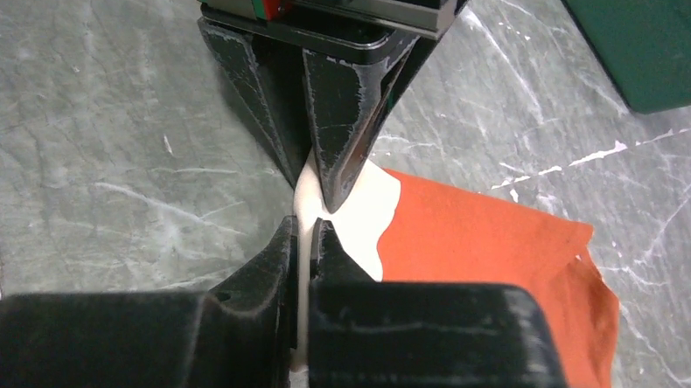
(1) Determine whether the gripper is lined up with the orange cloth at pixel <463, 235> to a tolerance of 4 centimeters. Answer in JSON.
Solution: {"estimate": false}
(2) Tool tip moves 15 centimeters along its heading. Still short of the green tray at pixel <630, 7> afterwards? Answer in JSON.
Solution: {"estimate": true}
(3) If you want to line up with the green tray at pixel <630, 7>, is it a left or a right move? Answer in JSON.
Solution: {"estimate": "right"}
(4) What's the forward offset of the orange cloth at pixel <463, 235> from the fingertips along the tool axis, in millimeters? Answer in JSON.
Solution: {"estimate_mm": 31}
